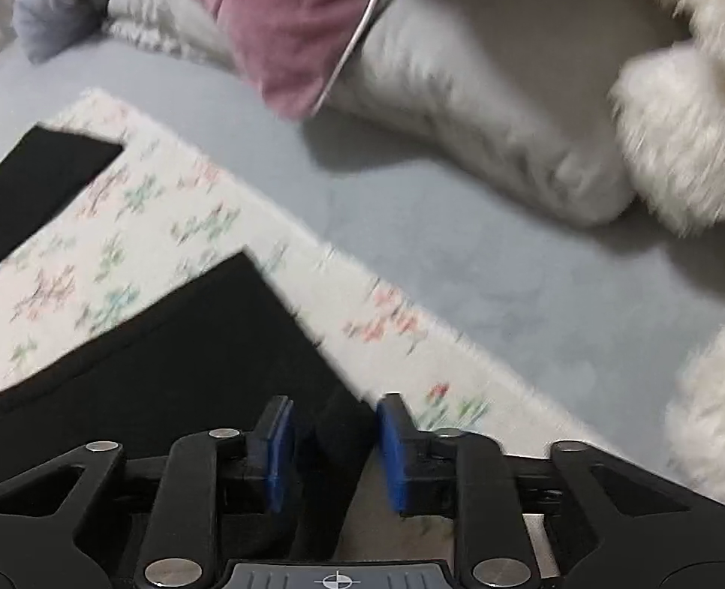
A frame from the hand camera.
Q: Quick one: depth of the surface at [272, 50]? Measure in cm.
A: 28.8 cm
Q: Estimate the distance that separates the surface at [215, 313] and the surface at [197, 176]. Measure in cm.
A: 13.8 cm
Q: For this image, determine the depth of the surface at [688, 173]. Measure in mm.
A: 175 mm
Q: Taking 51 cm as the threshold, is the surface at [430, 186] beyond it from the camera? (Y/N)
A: N
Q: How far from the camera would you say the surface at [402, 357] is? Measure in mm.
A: 234 mm
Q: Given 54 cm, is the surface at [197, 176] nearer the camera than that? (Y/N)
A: Y
